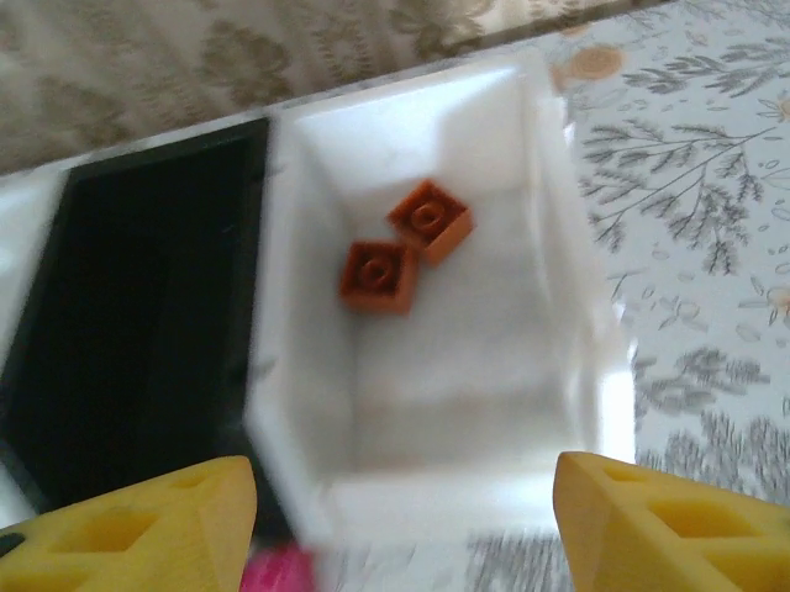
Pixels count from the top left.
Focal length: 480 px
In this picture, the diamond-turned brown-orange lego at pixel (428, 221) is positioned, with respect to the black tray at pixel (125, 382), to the right.
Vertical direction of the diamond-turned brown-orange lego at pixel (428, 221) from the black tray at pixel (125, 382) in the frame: up
